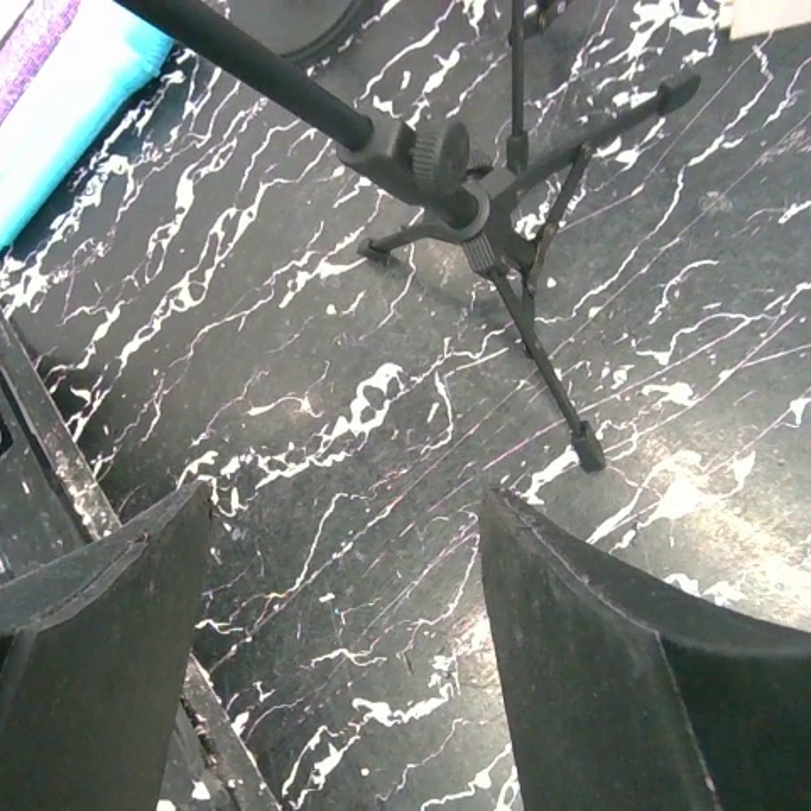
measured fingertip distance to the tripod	11 cm
